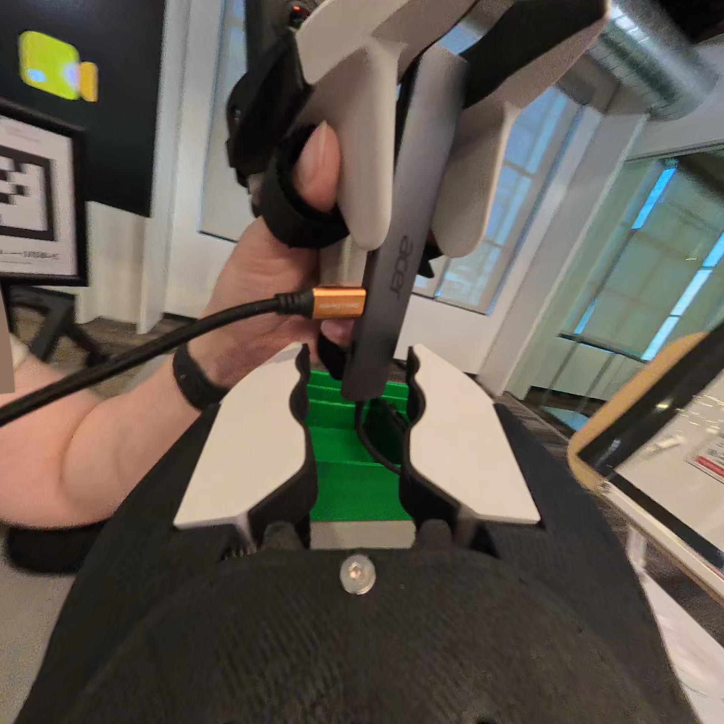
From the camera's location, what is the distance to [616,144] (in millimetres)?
2638

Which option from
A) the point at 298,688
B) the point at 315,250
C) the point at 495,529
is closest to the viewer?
the point at 298,688

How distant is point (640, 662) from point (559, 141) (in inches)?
156.42

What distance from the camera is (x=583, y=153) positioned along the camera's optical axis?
2885 millimetres

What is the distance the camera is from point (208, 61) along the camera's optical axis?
2025mm

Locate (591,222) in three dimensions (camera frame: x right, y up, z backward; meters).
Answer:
(2.081, 1.269, -2.760)

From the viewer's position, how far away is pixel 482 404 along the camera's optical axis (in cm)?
9.2

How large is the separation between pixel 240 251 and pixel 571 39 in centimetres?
12.8

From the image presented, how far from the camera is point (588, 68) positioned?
2.59m

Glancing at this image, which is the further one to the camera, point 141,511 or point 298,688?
point 141,511

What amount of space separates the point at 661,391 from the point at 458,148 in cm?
42.2

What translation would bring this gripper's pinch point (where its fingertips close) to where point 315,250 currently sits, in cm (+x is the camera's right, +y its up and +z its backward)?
(-2.0, 4.5, 0.4)

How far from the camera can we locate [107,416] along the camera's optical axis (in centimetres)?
24.3

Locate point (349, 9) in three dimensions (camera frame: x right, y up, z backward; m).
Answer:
(-0.003, 0.081, -0.070)

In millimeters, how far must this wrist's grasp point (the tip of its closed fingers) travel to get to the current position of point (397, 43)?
101

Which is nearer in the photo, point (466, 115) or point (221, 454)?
point (221, 454)

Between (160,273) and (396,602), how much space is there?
2850 mm

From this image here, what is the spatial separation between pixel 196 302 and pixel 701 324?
6.62m

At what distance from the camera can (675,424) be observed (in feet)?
1.11

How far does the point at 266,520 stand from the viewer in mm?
66

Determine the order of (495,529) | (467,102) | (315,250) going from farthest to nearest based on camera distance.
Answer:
1. (315,250)
2. (467,102)
3. (495,529)

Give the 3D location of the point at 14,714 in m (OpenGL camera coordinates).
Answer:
(-0.206, -0.209, -0.180)

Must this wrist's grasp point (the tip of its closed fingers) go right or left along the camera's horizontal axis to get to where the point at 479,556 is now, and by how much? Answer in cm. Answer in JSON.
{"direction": "right", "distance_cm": 2.2}

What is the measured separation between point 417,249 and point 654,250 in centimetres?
520.7

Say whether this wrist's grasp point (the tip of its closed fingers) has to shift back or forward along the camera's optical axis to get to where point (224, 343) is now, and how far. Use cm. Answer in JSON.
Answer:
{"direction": "forward", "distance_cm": 2.6}

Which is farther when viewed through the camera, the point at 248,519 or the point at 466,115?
the point at 466,115

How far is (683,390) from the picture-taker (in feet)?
1.14
